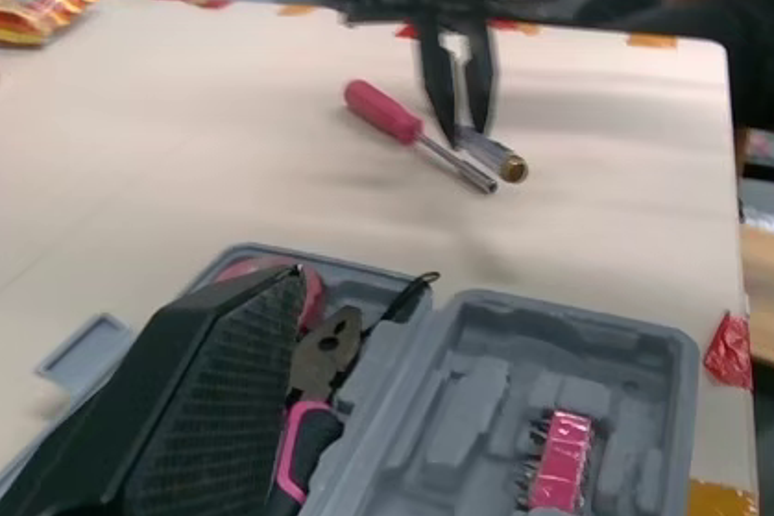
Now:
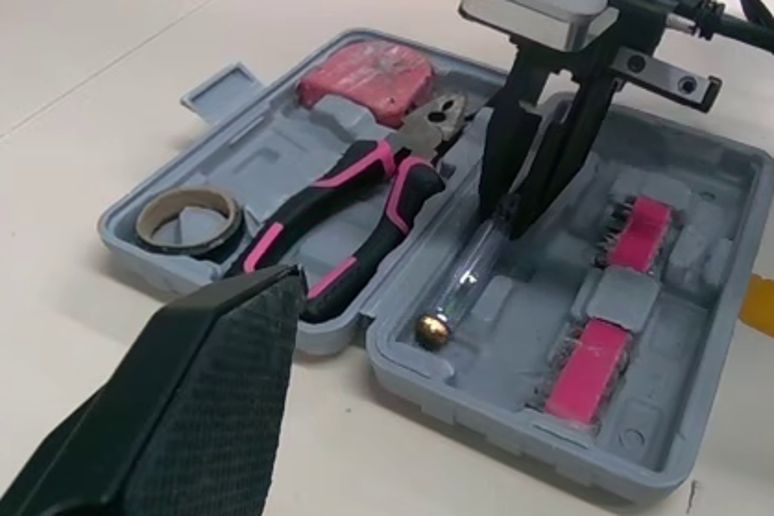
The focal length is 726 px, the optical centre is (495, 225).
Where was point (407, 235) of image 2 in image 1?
[302, 507]
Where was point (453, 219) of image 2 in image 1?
[353, 477]
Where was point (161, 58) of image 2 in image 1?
[25, 304]
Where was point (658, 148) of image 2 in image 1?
[572, 342]
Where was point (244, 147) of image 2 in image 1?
hidden
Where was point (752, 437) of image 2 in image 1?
out of view
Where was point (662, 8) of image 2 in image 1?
moved
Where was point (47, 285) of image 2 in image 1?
out of view
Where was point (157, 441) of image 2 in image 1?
on the gripper
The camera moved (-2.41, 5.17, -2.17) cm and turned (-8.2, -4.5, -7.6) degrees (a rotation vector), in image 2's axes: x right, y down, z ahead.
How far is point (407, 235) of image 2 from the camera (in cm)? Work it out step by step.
Same point in image 1: (302, 507)
Lens distortion: small
With the camera's turn undone = (302, 507) rotated by (8.2, 4.5, 7.6) degrees = (342, 367)
Disparity in y = 367 - 235 = 132 px
Pixels from centre = 367 - 225 = 142 px
Depth = (focal length × move down - pixels from centre × move ahead) / disparity = (726 × 5.17 - 142 × (-2.17)) / 132 = (3753.42 - (-308.14)) / 132 = 4061.56 / 132 = 30.8 cm
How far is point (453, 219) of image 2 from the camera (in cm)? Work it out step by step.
Same point in image 1: (353, 477)
Lens distortion: small
With the camera's turn undone = (353, 477) rotated by (8.2, 4.5, 7.6) degrees = (392, 347)
Disparity in y = 347 - 219 = 128 px
Pixels from centre = 347 - 225 = 122 px
Depth = (focal length × move down - pixels from centre × move ahead) / disparity = (726 × 5.17 - 122 × (-2.17)) / 128 = (3753.42 - (-264.74)) / 128 = 4018.16 / 128 = 31.4 cm
